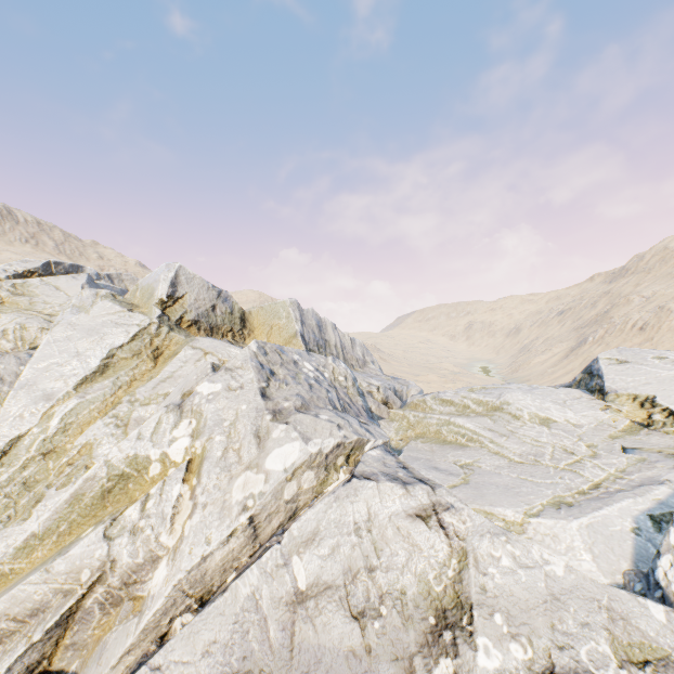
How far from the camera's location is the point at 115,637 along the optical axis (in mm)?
5819

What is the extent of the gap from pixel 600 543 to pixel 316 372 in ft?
29.5

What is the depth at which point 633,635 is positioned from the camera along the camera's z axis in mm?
3914

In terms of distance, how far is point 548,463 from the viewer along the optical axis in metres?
9.09

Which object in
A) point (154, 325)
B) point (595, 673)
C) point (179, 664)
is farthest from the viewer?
point (154, 325)

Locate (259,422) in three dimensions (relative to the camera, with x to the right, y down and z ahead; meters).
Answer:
(-1.73, 1.92, 7.77)

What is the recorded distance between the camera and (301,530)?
18.8 feet

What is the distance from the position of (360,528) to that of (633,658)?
3.39 meters

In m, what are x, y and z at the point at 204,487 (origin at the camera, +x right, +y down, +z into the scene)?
(-2.57, 2.92, 6.74)

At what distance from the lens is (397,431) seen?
14543 millimetres

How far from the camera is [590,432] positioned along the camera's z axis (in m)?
10.1

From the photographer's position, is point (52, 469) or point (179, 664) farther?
point (52, 469)

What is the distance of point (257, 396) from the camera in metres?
8.59

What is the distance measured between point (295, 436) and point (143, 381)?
33.6ft

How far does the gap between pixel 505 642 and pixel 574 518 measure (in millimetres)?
3826

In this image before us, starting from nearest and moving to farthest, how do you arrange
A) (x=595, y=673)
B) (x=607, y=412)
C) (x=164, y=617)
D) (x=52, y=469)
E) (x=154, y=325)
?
1. (x=595, y=673)
2. (x=164, y=617)
3. (x=607, y=412)
4. (x=52, y=469)
5. (x=154, y=325)

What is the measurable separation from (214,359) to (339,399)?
5649 mm

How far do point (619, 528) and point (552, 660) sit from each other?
4.11m

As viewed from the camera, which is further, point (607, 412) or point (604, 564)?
point (607, 412)

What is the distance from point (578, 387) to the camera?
46.2 ft

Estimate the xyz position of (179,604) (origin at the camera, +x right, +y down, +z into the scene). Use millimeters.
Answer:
(-2691, 4570, 5942)

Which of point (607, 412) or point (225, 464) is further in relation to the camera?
point (607, 412)

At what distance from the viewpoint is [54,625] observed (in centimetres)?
610
